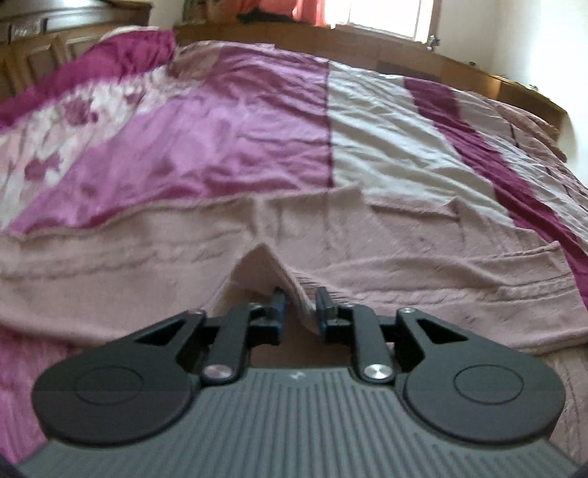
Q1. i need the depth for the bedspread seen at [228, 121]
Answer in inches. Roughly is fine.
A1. 19 inches or so.

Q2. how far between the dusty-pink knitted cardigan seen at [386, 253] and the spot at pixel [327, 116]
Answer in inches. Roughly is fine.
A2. About 15 inches.

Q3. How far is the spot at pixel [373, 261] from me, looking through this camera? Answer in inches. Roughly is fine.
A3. Maybe 9 inches.

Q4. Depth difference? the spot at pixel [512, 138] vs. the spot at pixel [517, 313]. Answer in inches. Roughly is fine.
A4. Just about 20 inches.

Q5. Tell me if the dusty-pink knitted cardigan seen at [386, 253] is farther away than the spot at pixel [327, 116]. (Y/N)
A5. N

